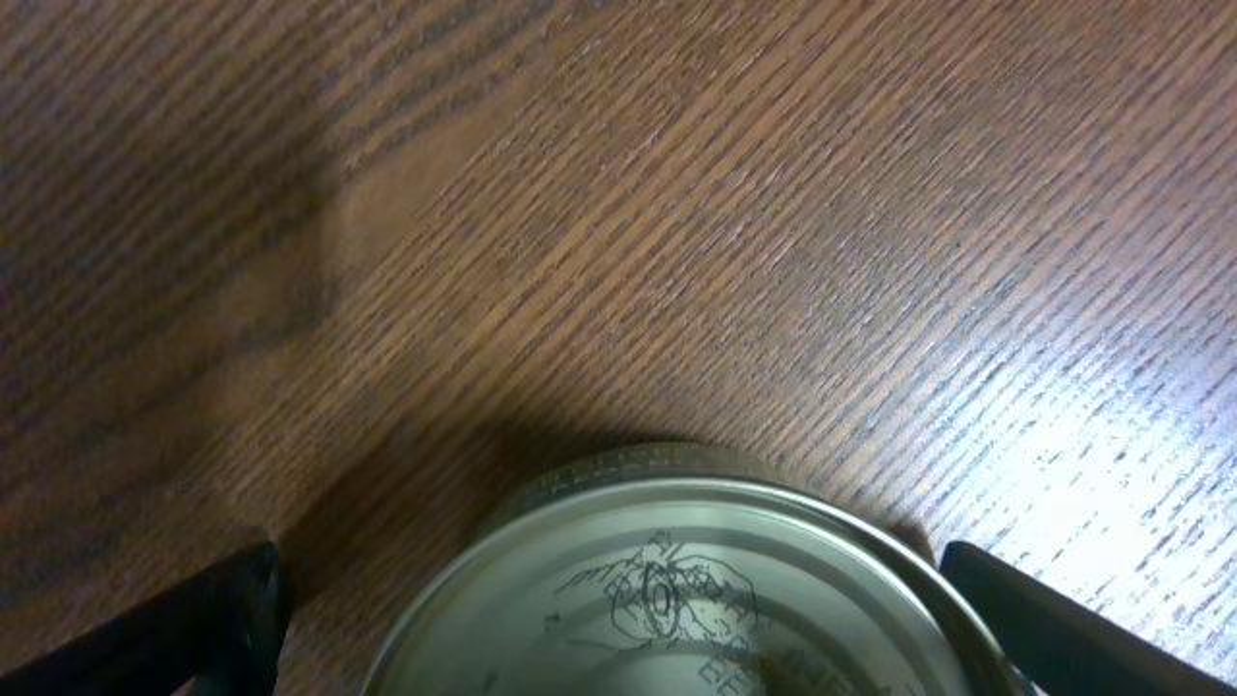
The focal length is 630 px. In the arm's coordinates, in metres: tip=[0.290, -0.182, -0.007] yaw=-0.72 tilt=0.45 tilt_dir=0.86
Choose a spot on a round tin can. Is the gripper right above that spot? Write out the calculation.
Round tin can: at (660, 577)
Going straight down, the gripper lands at: (611, 576)
Gap right in the image: about 0.005 m
Gap up in the image: about 0.010 m
Image right, in the arm's axes = (cos(yaw), sin(yaw)) = (cos(-0.72), sin(-0.72)) = (0.752, -0.659)
Image up, in the arm's axes = (-sin(yaw), cos(yaw)) = (0.659, 0.752)
Move = gap right * image right + gap up * image up = 0.005 * (0.752, -0.659) + 0.010 * (0.659, 0.752) = (0.010, 0.004) m
Target = tip + move = (0.290, -0.182) + (0.010, 0.004) = (0.300, -0.178) m
Length of the move = sqrt(0.010^2 + 0.004^2) = 0.011 m
Lined up (within 0.02 m)? 0.011 < 0.02, so yes
